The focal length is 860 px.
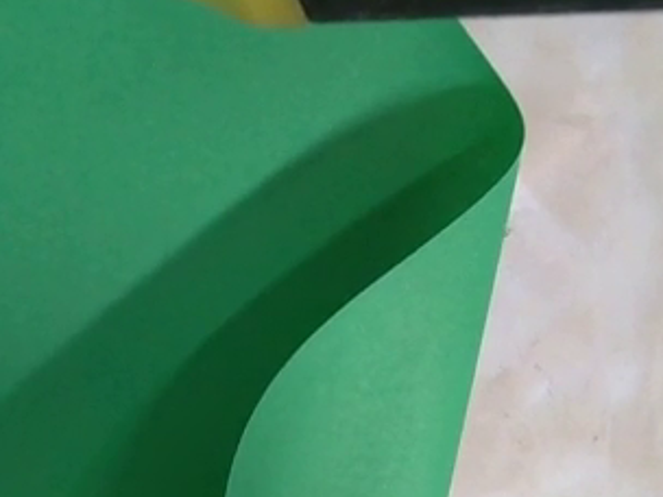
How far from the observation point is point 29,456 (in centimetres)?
9.1

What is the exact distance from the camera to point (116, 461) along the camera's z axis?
96mm

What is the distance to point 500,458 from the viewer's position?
0.126m

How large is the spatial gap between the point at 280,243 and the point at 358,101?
0.021 m

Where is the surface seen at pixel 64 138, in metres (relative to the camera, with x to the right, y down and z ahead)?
(-0.029, -0.012, 0.092)

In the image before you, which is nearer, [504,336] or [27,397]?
[27,397]

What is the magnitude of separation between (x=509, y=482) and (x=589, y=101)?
0.057 meters

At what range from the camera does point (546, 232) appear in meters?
0.129

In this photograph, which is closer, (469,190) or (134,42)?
(134,42)

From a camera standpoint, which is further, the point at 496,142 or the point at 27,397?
the point at 496,142

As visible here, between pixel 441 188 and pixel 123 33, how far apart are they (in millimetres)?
47

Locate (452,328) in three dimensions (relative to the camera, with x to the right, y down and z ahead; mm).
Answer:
(16, 11, 119)

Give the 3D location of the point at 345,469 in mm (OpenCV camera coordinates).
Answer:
(2, 28, 109)

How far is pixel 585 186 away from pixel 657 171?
1.5cm

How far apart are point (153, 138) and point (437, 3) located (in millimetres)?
52

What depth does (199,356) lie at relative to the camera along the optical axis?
0.333 feet

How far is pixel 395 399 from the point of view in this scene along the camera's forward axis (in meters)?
0.114

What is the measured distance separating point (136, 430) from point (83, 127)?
0.115 ft

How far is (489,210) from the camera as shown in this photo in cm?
12.2

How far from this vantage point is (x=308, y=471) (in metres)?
0.106

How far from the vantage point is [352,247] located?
0.112 meters
